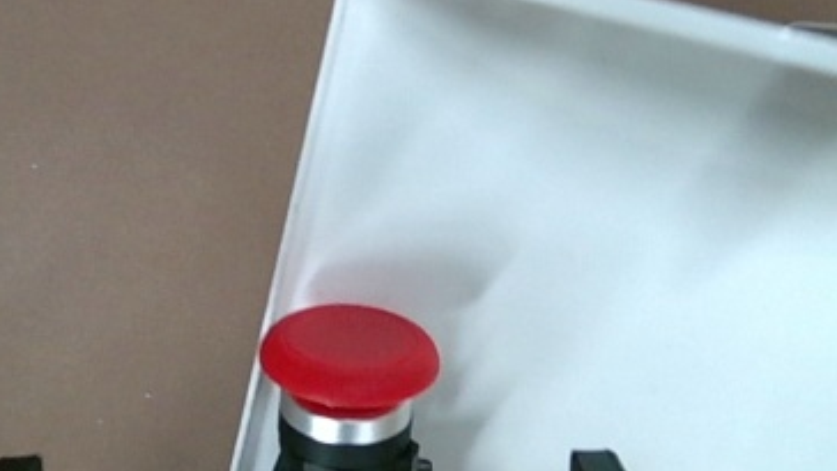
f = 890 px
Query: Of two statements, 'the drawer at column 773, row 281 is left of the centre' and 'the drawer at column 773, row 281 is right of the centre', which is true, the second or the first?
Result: the second
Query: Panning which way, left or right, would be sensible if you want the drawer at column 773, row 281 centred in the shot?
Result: right
